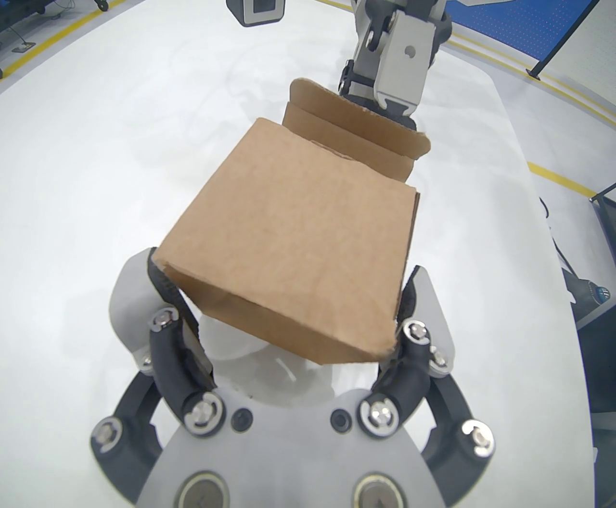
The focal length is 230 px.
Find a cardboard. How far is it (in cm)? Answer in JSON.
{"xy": [291, 246], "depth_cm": 8.1}
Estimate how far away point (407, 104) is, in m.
0.106
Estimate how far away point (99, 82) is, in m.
0.213
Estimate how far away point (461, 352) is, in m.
0.161
